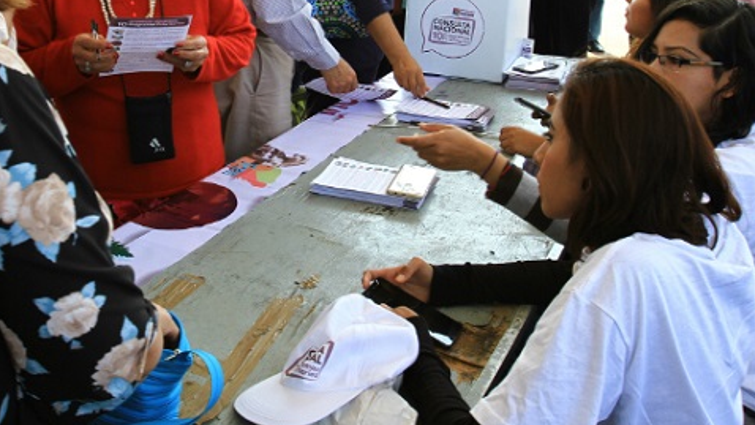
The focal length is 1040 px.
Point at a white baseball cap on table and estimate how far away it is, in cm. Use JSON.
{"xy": [332, 365], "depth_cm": 145.7}
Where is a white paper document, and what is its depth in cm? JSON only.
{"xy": [376, 182], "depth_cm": 209.7}
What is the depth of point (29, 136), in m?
1.181
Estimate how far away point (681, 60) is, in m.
1.895
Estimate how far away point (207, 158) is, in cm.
227.4
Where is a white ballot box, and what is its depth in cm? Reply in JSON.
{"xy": [468, 8], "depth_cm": 290.8}
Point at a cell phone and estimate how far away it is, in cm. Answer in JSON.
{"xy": [422, 308], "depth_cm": 168.1}
